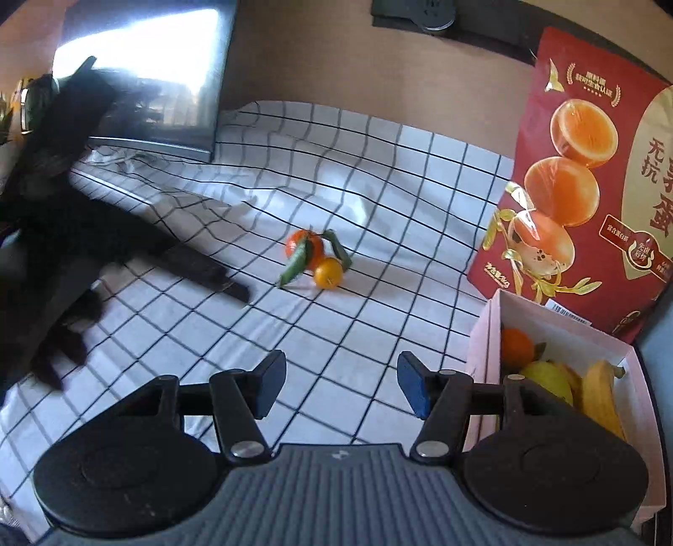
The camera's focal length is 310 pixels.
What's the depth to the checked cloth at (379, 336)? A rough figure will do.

approx. 0.30 metres

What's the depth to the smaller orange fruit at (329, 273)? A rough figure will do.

approx. 0.33 metres

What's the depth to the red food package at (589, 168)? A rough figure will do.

approx. 0.22 metres

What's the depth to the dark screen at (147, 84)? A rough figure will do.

approx. 0.35 metres

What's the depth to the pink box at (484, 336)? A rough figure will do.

approx. 0.25 metres

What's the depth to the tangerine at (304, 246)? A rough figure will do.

approx. 0.32 metres

